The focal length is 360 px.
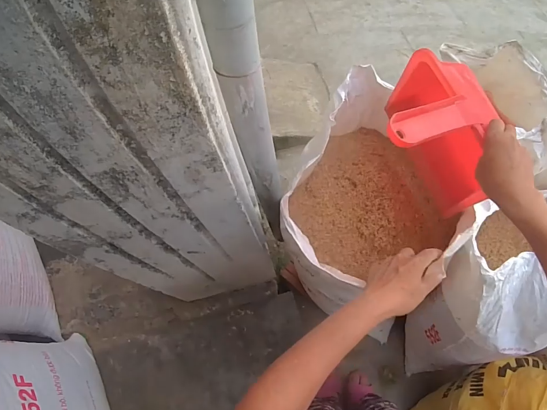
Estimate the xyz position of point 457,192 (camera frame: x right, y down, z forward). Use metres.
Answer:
(0.335, -0.031, 0.590)

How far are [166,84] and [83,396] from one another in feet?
3.830

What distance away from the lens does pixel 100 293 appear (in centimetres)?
130.4

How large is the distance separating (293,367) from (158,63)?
32.4cm

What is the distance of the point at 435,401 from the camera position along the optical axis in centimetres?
99.2

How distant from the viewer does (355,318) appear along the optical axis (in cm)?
37.7

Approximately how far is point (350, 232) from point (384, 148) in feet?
0.665

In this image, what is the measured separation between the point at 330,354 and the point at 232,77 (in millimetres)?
347

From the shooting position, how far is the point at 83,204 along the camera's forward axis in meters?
0.446

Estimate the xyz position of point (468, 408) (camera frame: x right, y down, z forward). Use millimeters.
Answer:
(549, 597, 795)

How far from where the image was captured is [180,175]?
46.3 centimetres

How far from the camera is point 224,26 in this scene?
33.9cm

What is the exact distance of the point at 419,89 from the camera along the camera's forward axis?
1.646 ft

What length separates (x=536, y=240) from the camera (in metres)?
0.292

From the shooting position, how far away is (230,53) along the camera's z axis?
0.384 meters

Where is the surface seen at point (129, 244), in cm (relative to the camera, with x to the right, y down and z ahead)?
(-27.2, 6.2, 61.9)
